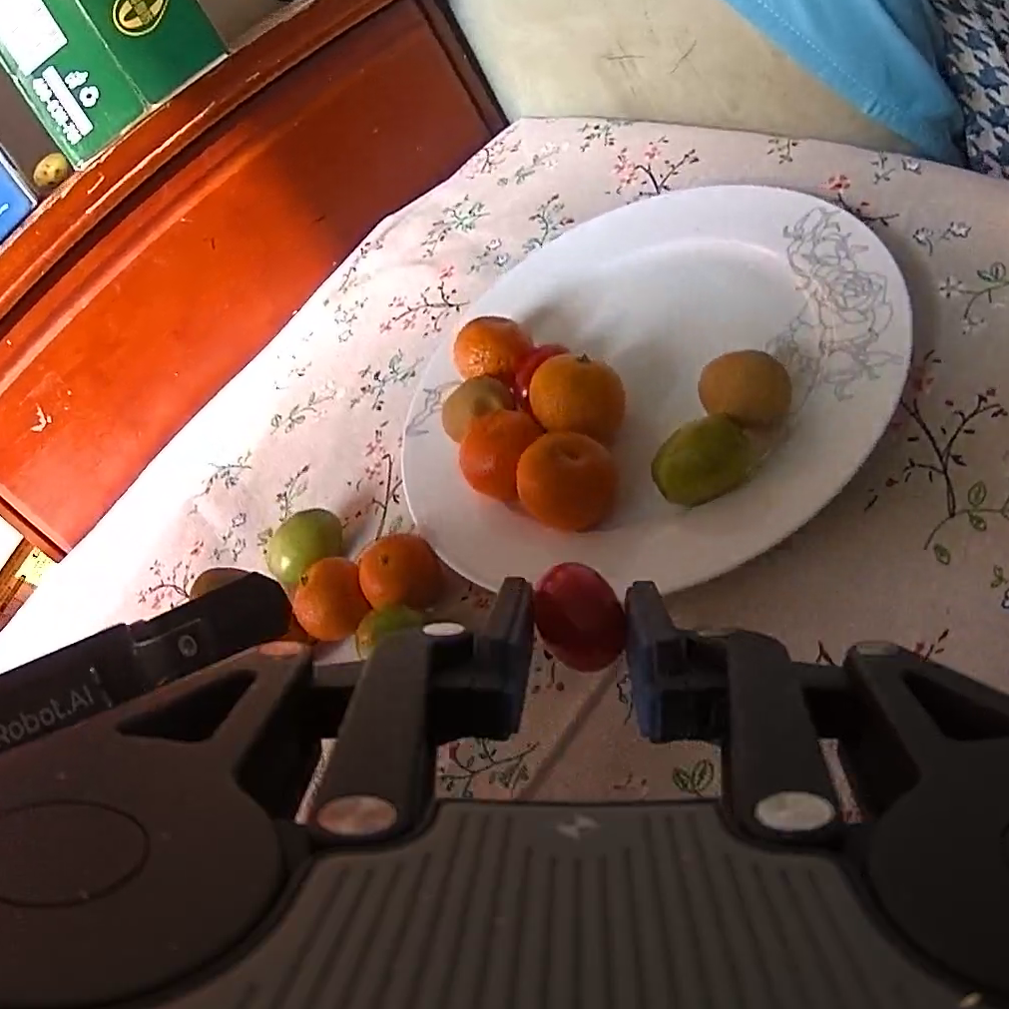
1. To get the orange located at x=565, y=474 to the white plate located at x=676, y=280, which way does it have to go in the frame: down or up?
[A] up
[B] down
[A]
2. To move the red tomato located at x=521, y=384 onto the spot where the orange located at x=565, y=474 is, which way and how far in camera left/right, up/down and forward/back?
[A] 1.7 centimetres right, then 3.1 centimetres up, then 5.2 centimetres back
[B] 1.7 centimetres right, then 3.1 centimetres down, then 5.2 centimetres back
[B]
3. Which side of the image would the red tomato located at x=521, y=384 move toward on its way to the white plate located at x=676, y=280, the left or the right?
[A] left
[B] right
[B]
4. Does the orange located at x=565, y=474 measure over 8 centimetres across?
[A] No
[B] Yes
[A]
